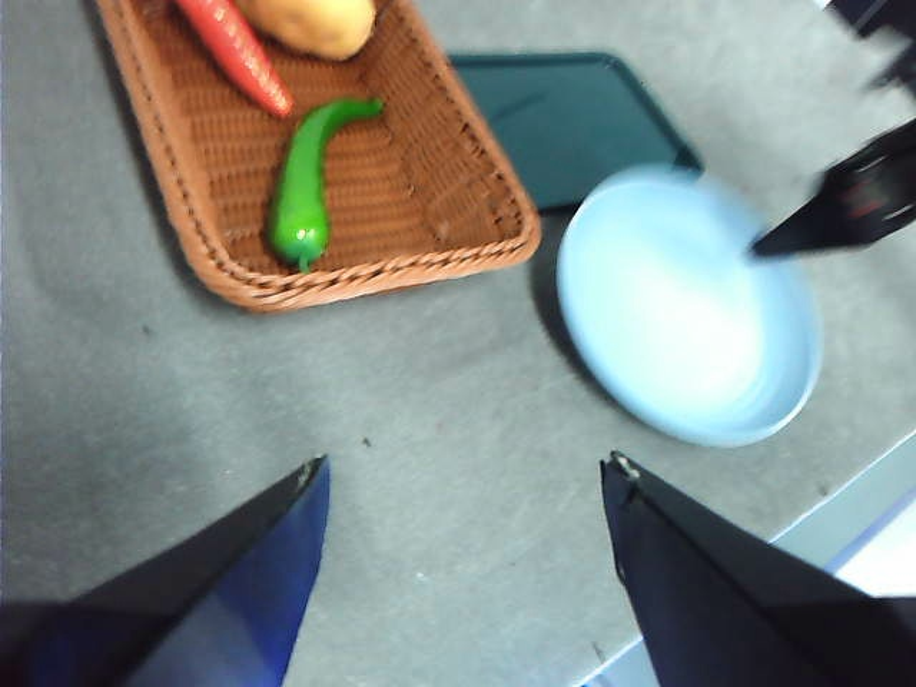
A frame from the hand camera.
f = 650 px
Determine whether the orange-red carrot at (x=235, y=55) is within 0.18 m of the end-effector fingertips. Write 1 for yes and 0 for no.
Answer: 0
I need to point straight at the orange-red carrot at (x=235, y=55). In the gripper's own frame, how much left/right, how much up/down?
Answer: 0.137 m left / 0.097 m up
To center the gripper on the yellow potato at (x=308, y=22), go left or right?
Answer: Left
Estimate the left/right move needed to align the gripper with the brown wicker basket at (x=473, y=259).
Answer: 0.002 m right
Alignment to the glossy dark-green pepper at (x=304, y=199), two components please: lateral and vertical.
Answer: 0.087 m left / 0.023 m up
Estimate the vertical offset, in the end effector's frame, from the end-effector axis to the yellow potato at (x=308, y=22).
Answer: 0.118 m up
